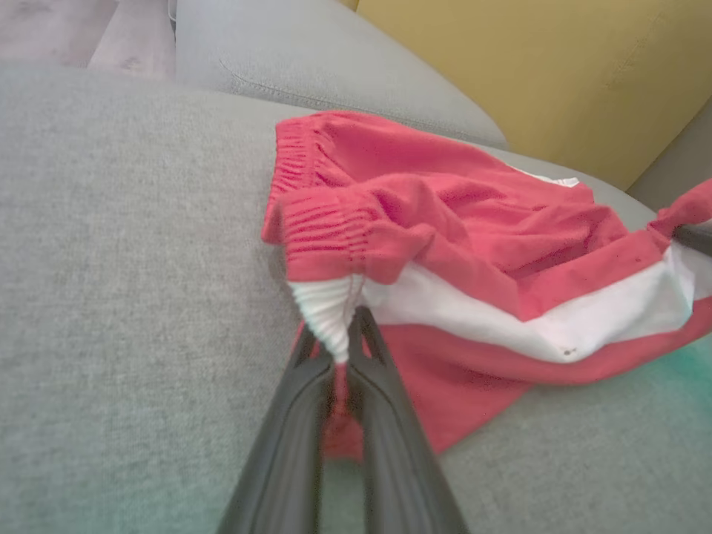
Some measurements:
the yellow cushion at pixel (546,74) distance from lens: 70.4 centimetres.
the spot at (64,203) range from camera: 13.7 centimetres.
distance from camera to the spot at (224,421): 10.2 centimetres.
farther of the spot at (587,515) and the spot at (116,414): The spot at (587,515).
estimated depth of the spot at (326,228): 9.6 centimetres.
